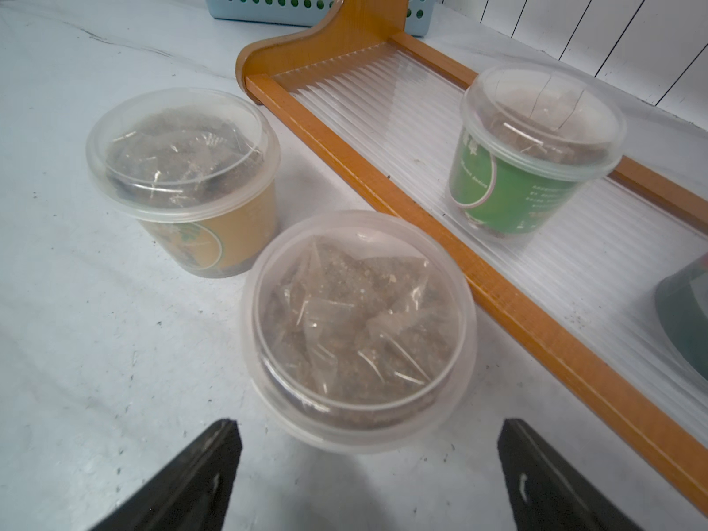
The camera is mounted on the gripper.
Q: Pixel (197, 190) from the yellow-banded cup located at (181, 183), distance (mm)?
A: 6
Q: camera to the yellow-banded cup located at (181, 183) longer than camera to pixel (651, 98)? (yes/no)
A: No
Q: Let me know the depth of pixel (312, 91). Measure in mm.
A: 287
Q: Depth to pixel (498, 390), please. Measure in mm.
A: 145
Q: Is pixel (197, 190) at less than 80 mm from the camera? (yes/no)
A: No
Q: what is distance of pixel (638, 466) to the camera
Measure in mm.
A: 127
